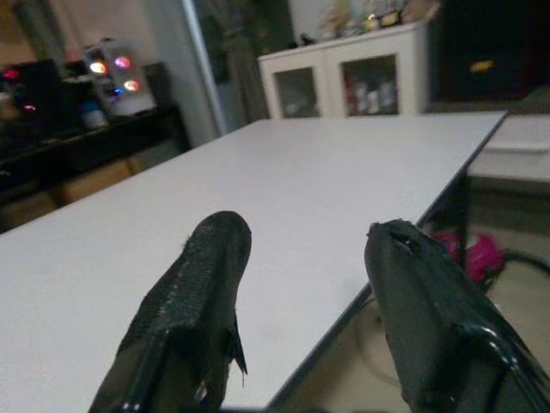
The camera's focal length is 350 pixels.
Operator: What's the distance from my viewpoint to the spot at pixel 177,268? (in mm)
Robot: 70 mm.
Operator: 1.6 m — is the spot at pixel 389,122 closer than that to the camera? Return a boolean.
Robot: True
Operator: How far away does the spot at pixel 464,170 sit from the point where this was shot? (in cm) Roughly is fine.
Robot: 54 cm.
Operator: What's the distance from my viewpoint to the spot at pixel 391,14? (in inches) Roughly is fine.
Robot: 54 in.
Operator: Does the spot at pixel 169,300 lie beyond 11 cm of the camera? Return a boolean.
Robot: False
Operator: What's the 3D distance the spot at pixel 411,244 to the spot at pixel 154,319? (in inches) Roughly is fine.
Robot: 2 in.
